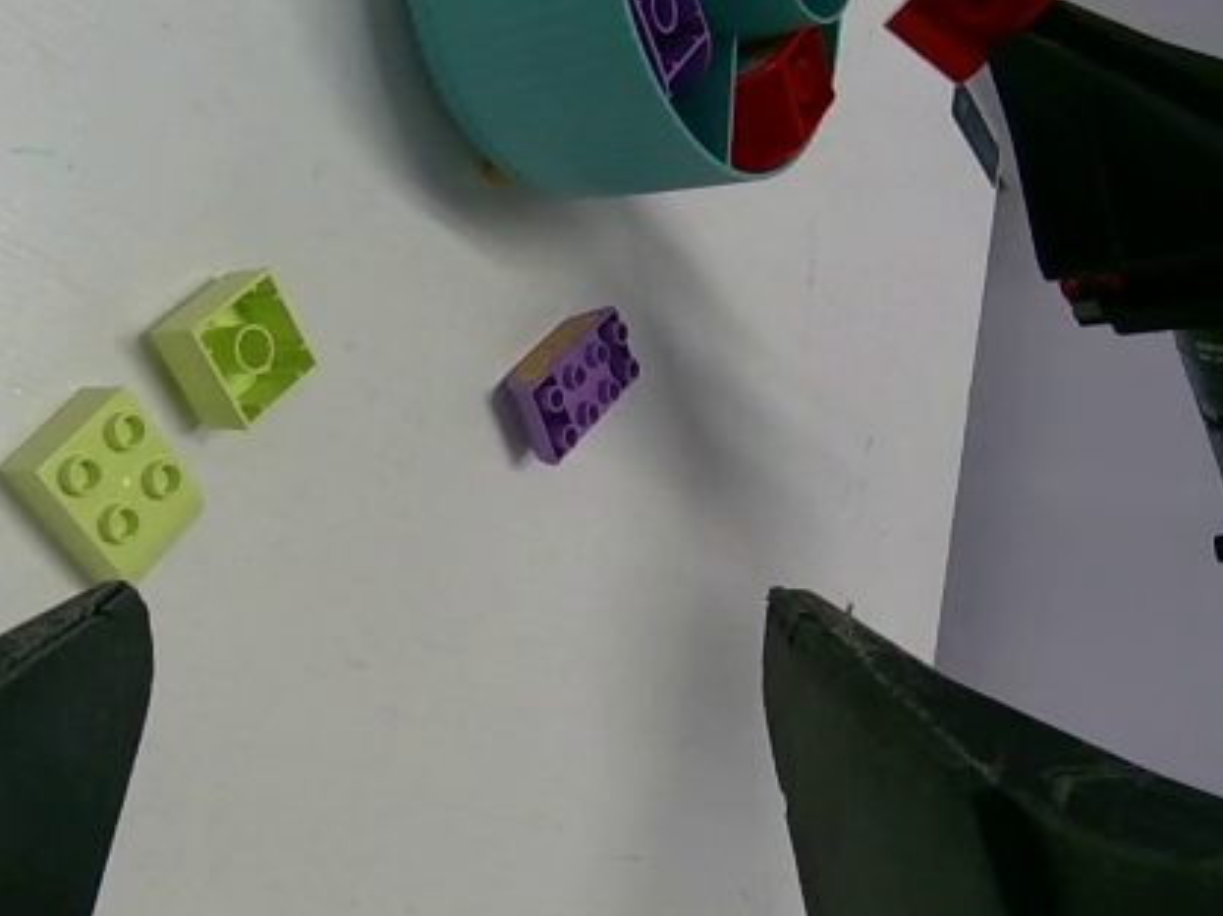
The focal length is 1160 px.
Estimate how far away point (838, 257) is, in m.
0.647
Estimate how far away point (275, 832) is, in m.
0.350
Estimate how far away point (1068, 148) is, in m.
0.352
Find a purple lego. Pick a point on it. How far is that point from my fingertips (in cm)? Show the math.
Where the fingertips would meet: pixel (451, 613), depth: about 14.9 cm
Purple lego: pixel (579, 369), depth: about 42.6 cm
Forward = object depth - fingertip depth = 42.6 - 14.9 = 27.7 cm
Right of the fingertips: about 3.7 cm
Down from the fingertips: about -5.8 cm
Distance = sqrt(forward^2 + right^2 + down^2) = sqrt(27.7^2 + 3.7^2 + (-5.8)^2) = 28.5 cm
